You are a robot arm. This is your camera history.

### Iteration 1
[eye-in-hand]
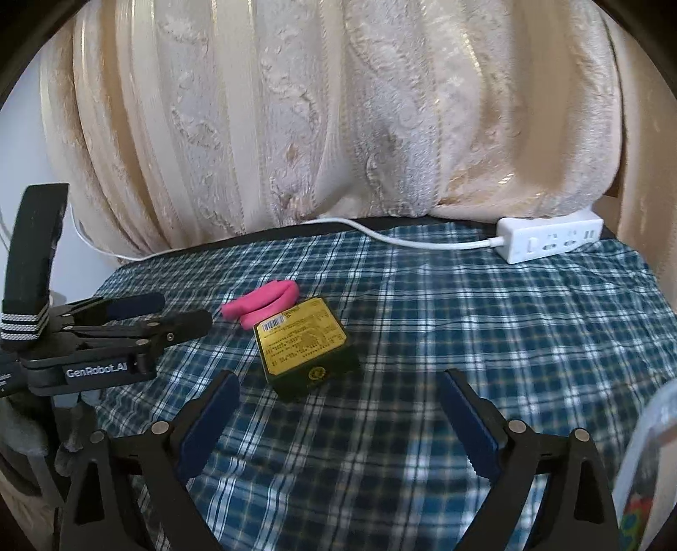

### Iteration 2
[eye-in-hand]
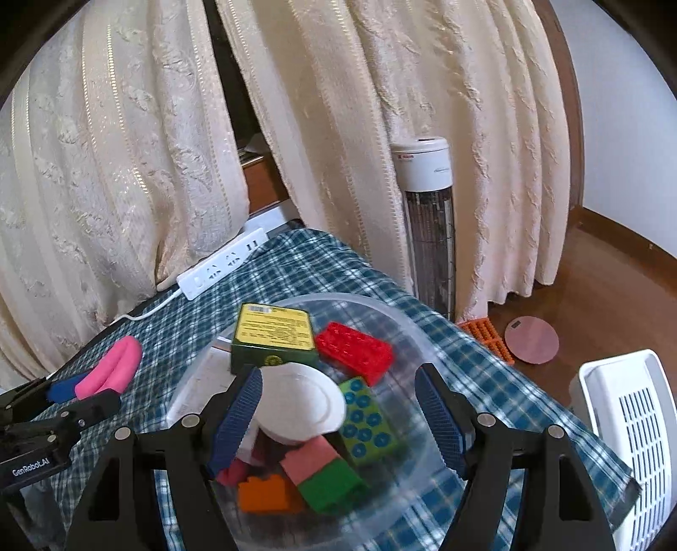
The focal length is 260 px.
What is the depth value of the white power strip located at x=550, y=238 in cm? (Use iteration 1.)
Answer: Roughly 21.9cm from the viewpoint.
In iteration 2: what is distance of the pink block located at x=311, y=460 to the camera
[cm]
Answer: It's roughly 12.6cm from the lens.
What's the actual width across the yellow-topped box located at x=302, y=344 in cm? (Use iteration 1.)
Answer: My estimate is 6.3cm.
